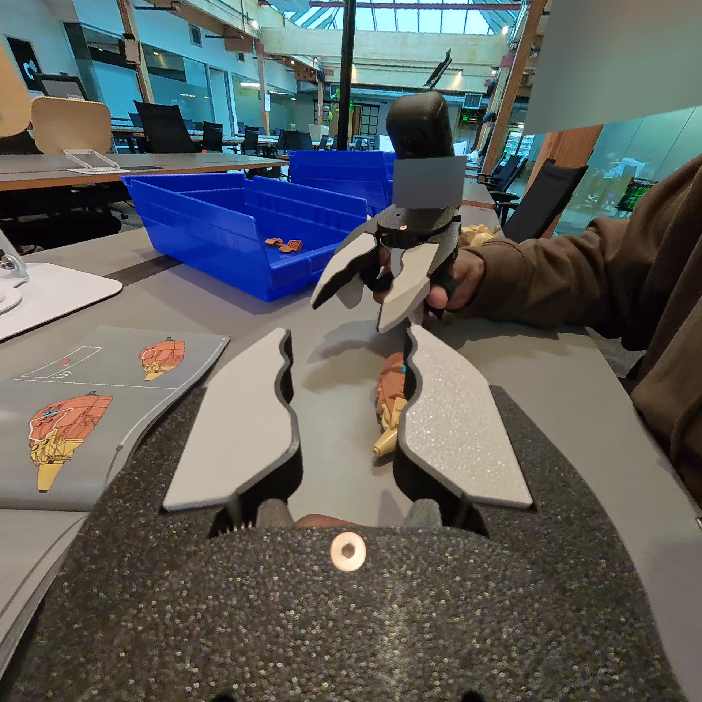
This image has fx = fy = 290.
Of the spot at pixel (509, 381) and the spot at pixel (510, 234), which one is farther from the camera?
The spot at pixel (510, 234) is farther.
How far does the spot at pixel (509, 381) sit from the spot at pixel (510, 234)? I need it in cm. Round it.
Looks like 102 centimeters.
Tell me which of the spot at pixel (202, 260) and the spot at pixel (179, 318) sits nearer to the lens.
The spot at pixel (179, 318) is closer.
